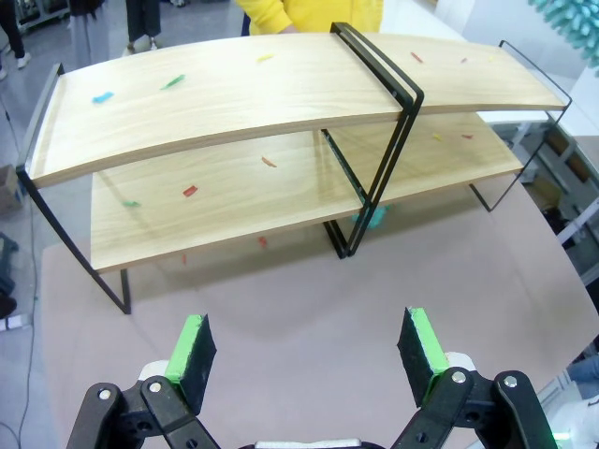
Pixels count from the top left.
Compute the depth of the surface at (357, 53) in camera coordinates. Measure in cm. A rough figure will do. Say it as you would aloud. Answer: forty centimetres
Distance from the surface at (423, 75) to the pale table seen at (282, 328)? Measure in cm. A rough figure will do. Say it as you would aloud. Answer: forty-five centimetres
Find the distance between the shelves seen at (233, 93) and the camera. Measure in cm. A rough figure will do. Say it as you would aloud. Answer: thirty-four centimetres
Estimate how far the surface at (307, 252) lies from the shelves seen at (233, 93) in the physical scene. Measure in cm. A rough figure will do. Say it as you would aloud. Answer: thirty-six centimetres
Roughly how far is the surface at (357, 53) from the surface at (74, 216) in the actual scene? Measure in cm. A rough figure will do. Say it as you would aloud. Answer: one hundred fifty-three centimetres
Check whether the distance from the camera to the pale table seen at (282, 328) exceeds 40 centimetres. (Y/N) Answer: Y
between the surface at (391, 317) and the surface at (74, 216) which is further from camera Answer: the surface at (74, 216)
